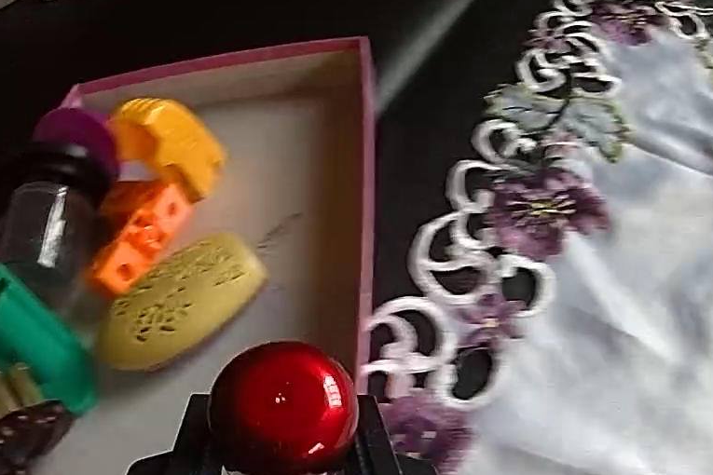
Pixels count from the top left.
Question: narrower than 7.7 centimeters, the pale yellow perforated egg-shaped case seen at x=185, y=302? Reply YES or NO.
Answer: YES

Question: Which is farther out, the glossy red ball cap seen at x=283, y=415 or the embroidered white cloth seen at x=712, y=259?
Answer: The embroidered white cloth

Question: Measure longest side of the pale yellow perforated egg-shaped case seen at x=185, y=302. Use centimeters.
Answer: 7.6 centimeters

